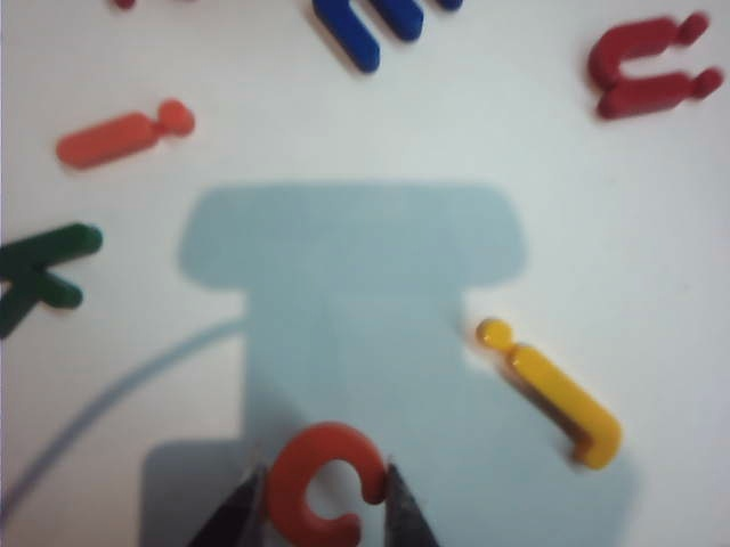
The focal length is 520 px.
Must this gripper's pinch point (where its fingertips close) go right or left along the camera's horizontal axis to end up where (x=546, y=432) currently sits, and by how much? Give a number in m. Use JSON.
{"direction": "right", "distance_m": 0.050}

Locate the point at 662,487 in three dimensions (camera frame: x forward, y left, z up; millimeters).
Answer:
(122, -68, -51)

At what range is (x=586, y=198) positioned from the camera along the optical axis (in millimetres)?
128

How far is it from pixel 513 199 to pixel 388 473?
2.82 inches

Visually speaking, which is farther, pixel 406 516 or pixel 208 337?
pixel 208 337

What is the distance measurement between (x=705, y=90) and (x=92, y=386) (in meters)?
0.163

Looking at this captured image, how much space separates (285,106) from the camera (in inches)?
5.10

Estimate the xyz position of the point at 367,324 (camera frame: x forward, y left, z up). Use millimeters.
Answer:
(125, 1, -13)

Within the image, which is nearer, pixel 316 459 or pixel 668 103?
pixel 316 459

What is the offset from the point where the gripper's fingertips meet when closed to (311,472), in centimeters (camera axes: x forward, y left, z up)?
(0.3, 0.2, -0.1)

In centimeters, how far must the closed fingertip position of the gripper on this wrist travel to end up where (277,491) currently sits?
1.0

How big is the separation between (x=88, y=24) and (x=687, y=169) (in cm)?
15.4

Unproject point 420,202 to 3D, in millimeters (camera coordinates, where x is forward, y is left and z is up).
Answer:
(128, -12, 17)

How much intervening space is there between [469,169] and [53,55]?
0.108 metres

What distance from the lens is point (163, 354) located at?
0.125m

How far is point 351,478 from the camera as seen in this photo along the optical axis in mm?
122

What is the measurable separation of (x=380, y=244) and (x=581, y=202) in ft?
0.165

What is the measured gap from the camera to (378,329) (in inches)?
4.93

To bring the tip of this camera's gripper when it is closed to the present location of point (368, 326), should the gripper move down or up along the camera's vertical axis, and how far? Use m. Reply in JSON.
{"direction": "up", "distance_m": 0.024}

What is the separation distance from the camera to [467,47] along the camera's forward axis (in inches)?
5.14

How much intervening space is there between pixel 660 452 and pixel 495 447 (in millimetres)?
39

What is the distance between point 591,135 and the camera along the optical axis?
5.08 inches

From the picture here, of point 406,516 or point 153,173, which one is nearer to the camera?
point 406,516

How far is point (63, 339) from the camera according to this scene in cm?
12.5

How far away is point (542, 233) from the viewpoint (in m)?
0.127
